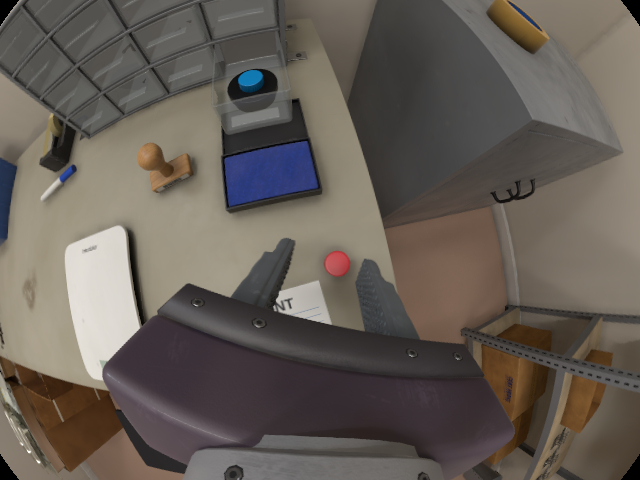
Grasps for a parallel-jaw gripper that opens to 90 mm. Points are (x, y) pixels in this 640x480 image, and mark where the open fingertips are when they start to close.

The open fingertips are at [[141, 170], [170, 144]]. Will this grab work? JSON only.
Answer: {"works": true}

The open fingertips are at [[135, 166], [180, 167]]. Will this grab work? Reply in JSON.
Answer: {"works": true}

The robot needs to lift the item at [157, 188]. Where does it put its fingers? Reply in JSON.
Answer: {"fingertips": [[137, 178], [180, 146]]}

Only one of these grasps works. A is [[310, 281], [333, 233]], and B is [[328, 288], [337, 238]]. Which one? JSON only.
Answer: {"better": "B", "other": "slips"}

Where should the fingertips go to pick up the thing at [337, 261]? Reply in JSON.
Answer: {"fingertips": [[334, 243], [339, 285]]}

